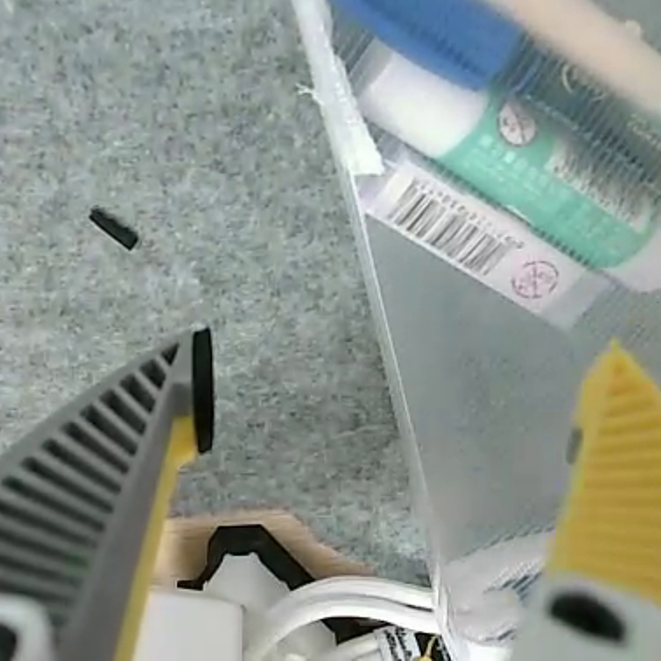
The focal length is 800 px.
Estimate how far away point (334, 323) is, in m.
0.20
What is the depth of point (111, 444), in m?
0.10
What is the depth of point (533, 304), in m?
0.21
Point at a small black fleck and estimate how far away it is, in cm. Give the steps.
Position in the image: (116, 228)
Edges: (91, 210), (135, 243)
Size in the image = √((135 - 91)² + (243 - 210)²) = 55 px
Physical size ≈ 1.3 cm
Depth = focal length · physical size / size in the image = 800 · 1.3 / 55 = 18.9 cm
